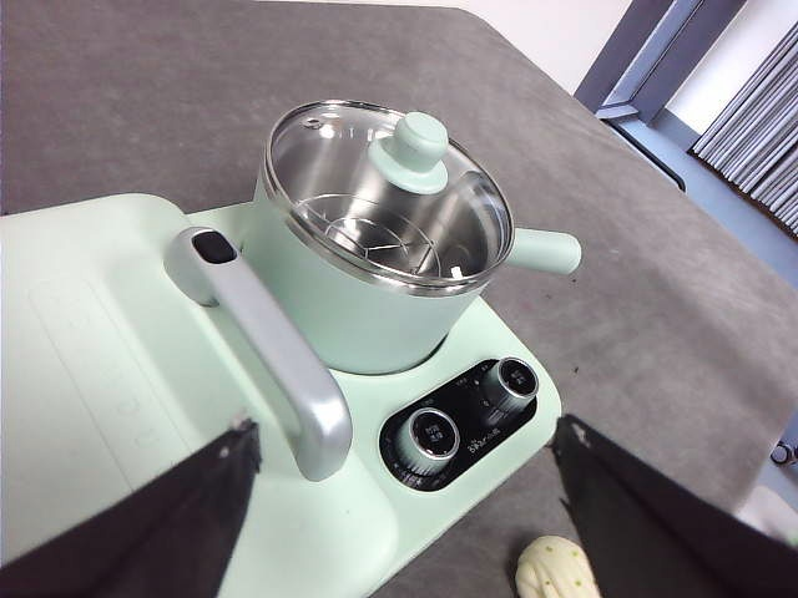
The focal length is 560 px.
What two moves in the plane at right angles to the fingers would put the TCP in line with the green knob near (405,156)? Answer: 2 mm to the left, 36 mm up
How far are the tips of the gripper jaws from the lid near (375,187)? Answer: About 231 mm
With 130 mm more along my pointing direction, would I still be short of the green knob near (405,156)? True or false? Answer: True
